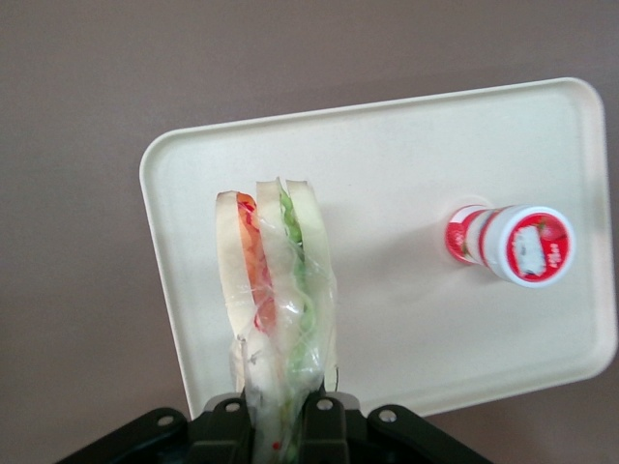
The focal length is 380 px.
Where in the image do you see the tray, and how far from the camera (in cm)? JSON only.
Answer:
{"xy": [406, 156], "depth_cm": 30.1}

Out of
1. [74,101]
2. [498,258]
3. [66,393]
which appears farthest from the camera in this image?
[66,393]

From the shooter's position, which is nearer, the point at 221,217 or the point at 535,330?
the point at 221,217

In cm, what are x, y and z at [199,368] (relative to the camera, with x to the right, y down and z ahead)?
(-9.0, 10.5, 30.0)

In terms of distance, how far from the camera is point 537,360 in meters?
0.34

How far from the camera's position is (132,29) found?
27.4 centimetres

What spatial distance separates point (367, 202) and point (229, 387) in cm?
18.6

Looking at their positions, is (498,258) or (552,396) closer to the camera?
(498,258)

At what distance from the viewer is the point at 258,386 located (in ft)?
0.39

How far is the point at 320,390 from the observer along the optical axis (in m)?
0.13

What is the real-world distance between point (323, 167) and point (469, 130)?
124 mm

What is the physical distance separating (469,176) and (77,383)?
358mm

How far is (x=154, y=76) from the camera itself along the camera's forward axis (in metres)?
0.28

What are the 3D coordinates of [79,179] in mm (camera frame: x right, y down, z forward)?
(-175, -44, 281)

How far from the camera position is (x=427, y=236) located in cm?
30.9

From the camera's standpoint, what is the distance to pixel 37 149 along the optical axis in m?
0.28

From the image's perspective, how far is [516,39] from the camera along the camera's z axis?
0.31 m

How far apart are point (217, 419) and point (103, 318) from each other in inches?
9.05
